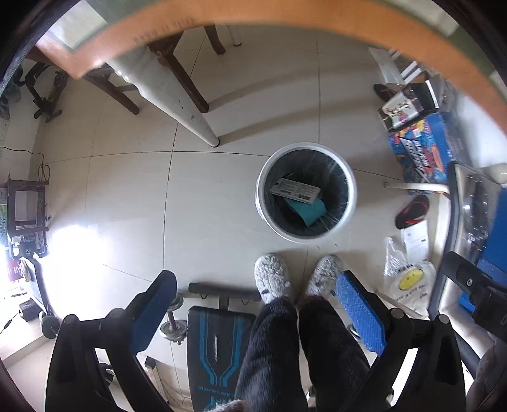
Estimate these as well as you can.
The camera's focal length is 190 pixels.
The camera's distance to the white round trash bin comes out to 0.45 m.
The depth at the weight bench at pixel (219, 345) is 0.65 m.
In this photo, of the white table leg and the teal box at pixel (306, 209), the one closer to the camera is the white table leg.
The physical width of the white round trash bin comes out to 0.25 m.
